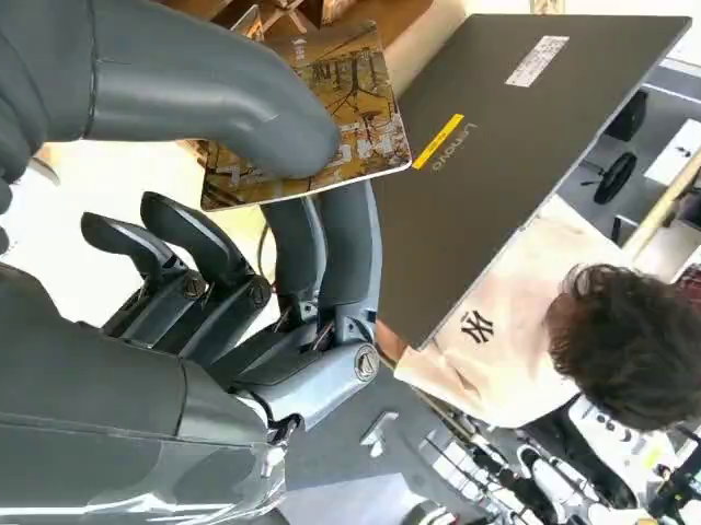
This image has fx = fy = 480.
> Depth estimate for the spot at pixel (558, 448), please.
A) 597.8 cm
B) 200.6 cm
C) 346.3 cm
B) 200.6 cm
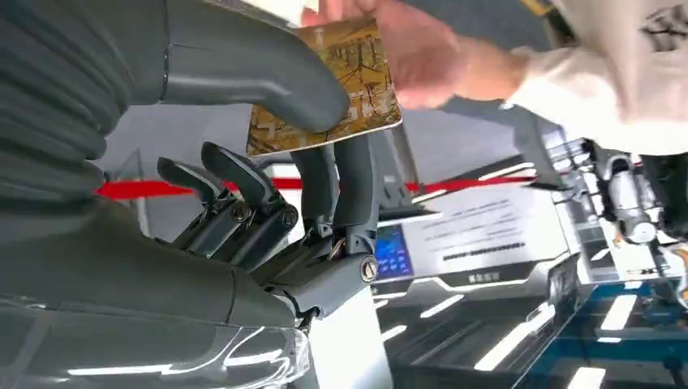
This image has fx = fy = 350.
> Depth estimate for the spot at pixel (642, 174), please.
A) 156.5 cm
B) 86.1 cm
A) 156.5 cm
